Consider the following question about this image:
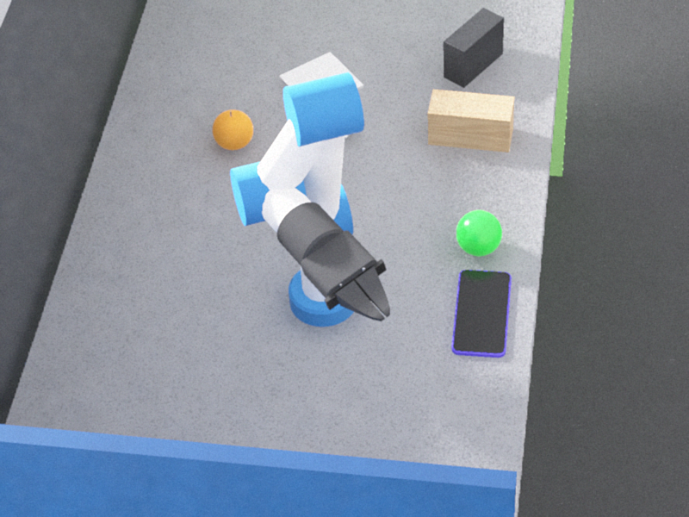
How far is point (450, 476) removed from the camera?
1.644m

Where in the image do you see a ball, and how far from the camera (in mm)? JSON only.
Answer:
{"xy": [479, 233], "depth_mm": 2555}

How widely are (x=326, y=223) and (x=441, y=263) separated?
453mm

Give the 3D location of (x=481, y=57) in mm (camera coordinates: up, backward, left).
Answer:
(322, -2845, -220)

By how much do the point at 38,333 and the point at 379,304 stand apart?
63.6 cm

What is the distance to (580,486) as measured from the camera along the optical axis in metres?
3.198

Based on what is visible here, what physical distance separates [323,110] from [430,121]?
24.15 inches

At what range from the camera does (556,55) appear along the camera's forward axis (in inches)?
113.82

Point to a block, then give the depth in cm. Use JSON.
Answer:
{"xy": [470, 121], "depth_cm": 271.1}

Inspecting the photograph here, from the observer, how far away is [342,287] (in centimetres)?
214.3

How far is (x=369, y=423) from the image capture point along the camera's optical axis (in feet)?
7.898

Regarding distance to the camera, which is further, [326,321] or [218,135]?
[218,135]

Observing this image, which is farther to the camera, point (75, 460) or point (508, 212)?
point (508, 212)

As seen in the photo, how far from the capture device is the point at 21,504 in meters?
1.772

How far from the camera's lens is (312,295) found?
2506 millimetres

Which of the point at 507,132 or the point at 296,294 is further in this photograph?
the point at 507,132

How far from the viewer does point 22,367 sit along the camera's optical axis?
100.98 inches

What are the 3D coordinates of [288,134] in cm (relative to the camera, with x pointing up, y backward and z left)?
(15.2, -218.2, 6.8)

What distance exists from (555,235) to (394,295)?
111.5cm
